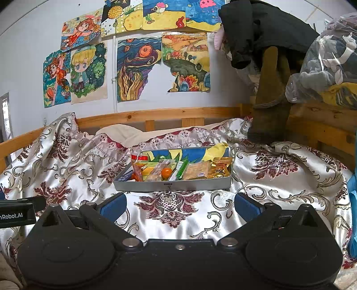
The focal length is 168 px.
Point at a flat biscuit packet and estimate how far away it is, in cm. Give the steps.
Pixel: (198, 170)
Endpoints: (183, 171), (210, 169)
Size in the image = √((210 - 183)² + (171 - 169)²) = 27 px
Physical size ≈ 8.0 cm
Distance = focal length · physical size / size in the image = 168 · 8.0 / 27 = 49.8 cm
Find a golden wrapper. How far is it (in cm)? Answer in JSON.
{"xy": [220, 167], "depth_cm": 46.9}
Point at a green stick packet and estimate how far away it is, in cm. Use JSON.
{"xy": [182, 169], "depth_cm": 50.9}
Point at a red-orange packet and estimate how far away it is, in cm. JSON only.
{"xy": [137, 167], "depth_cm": 50.6}
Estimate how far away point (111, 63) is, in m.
0.791
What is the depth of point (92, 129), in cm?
83.4
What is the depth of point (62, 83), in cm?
78.7
